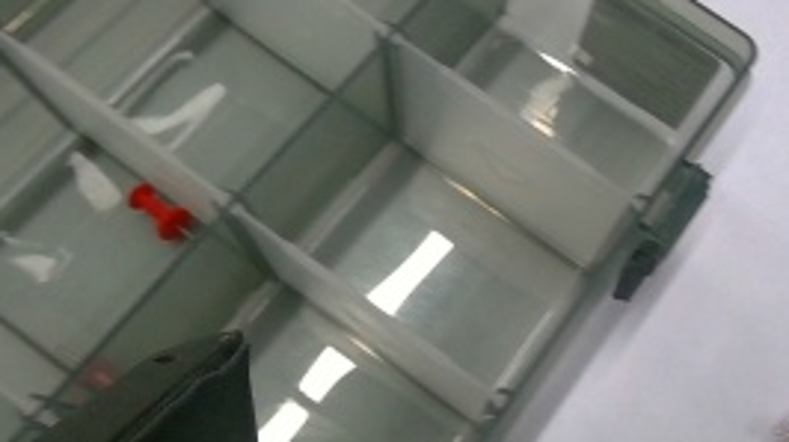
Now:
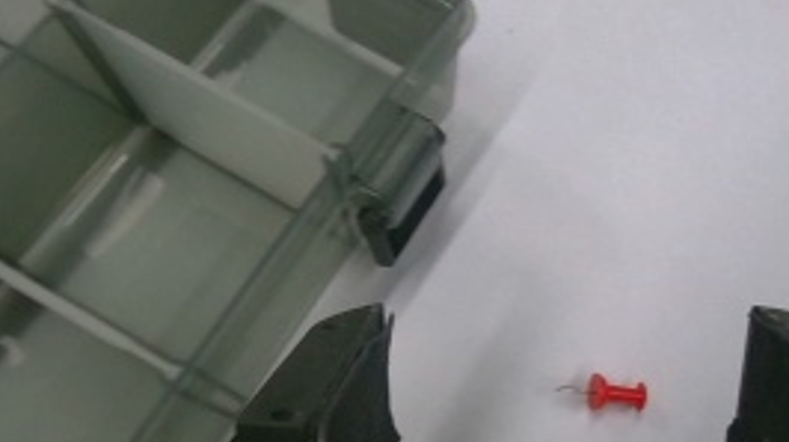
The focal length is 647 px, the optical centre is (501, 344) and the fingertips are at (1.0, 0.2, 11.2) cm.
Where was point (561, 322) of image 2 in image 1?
[772, 366]
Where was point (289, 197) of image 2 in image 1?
[558, 233]
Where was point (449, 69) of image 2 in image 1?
[720, 126]
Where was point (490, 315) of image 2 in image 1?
[708, 354]
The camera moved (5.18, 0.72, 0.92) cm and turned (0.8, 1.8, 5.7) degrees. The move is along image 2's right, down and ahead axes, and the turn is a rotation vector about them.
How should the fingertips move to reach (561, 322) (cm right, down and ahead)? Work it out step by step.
In image 1: (772, 366)
Lens distortion: small
Corrected for the turn = (772, 366) rotated by (-0.8, -1.8, -5.7) degrees = (750, 349)
Disparity in x = 750 - 561 = 189 px
Pixels from centre = 750 - 501 = 249 px
Depth = (focal length * move right - pixels from centre * move ahead) / disparity = (647 * 5.18 - 249 * 0.92) / 189 = (3351.46 - 229.08) / 189 = 3122.38 / 189 = 16.5 cm
Right of the camera = (x - centre x) * depth / focal length = (561 - 501) * 16.5 / 647 = 1.5 cm
Down from the camera = (y - centre y) * depth / focal length = (322 - 344) * 16.5 / 647 = -0.6 cm
From the fingertips = (right, down, depth) - fingertips = (1.5, -0.6, 16.5) - (1.0, 0.2, 11.2) = (0.5, -0.8, 5.3) cm
If I closed now, would that point be between the fingertips? no
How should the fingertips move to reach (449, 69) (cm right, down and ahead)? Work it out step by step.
In image 1: (720, 126)
Lens distortion: small
Corrected for the turn = (720, 126) rotated by (-0.8, -1.8, -5.7) degrees = (675, 119)
Disparity in x = 675 - 449 = 226 px
Pixels from centre = 675 - 501 = 174 px
Depth = (focal length * move right - pixels from centre * move ahead) / disparity = (647 * 5.18 - 174 * 0.92) / 226 = (3351.46 - 160.08) / 226 = 3191.38 / 226 = 14.1 cm
Right of the camera = (x - centre x) * depth / focal length = (449 - 501) * 14.1 / 647 = -1.1 cm
Down from the camera = (y - centre y) * depth / focal length = (69 - 344) * 14.1 / 647 = -6.0 cm
From the fingertips = (right, down, depth) - fingertips = (-1.1, -6.0, 14.1) - (1.0, 0.2, 11.2) = (-2.1, -6.2, 2.9) cm
If I closed now, would that point be between the fingertips? no
